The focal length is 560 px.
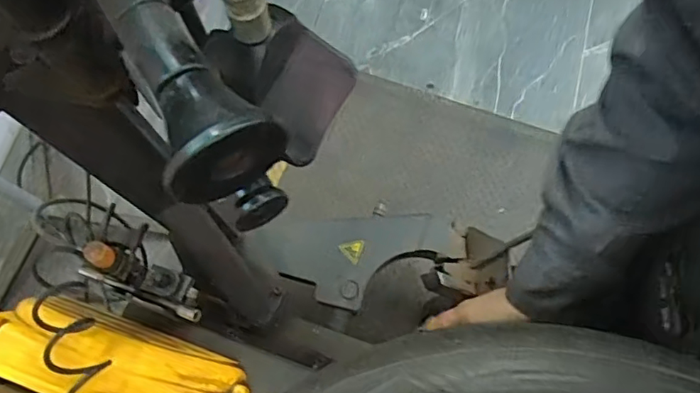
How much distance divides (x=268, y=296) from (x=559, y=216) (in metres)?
0.771

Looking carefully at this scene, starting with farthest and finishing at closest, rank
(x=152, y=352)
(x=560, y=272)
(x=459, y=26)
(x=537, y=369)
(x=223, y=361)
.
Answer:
(x=459, y=26)
(x=223, y=361)
(x=152, y=352)
(x=560, y=272)
(x=537, y=369)

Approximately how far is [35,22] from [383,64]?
1527 mm

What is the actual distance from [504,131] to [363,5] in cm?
67.6

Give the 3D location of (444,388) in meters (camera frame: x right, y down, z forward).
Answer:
(0.061, 0.125, 0.365)

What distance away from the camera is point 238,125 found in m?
0.303

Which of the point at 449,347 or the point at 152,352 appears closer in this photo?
the point at 449,347

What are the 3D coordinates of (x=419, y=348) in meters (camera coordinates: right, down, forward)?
(0.048, 0.105, 0.388)

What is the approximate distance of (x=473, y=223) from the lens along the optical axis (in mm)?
1585

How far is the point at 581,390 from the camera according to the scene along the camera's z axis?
0.355 meters

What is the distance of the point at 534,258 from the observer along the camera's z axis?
47.0cm

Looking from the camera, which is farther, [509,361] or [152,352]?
[152,352]

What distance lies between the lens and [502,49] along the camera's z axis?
6.238 ft

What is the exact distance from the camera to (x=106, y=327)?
835mm

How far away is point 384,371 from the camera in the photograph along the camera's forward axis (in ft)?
1.236

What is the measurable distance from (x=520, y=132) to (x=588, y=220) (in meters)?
1.316

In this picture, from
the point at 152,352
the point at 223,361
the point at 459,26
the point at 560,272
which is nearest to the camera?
the point at 560,272

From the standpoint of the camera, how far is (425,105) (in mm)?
1690

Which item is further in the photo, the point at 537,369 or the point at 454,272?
the point at 454,272

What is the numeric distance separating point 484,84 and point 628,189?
60.78 inches

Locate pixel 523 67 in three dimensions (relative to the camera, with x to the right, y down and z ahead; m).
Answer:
(0.594, -0.441, 1.919)

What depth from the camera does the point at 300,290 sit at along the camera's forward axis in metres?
1.166

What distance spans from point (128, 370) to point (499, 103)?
150.8 cm
